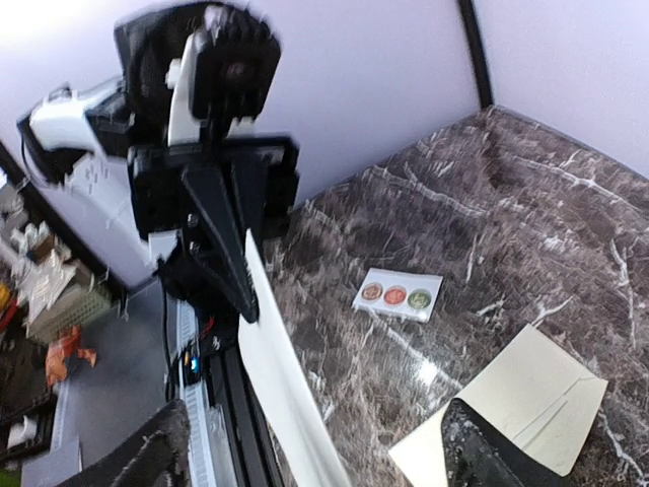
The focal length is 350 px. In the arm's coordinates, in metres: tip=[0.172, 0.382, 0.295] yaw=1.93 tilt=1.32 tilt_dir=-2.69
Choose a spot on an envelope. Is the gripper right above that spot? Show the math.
Envelope: pixel (534, 393)
Spot straight below the gripper: (334, 436)
Gap right in the image ≈ 0.143 m
Gap up in the image ≈ 0.083 m
Image right, in the arm's axes = (cos(yaw), sin(yaw)) = (cos(1.93), sin(1.93)) = (-0.352, 0.936)
Image up, in the arm's axes = (-sin(yaw), cos(yaw)) = (-0.936, -0.352)
Move = gap right * image right + gap up * image up = 0.143 * (-0.352, 0.936) + 0.083 * (-0.936, -0.352) = (-0.128, 0.105) m
Target = tip + move = (0.172, 0.382) + (-0.128, 0.105) = (0.044, 0.487) m
Distance to move = sqrt((-0.128)^2 + 0.105^2) = 0.166 m
Lined up (within 0.02 m)? 0.166 >= 0.02, so no
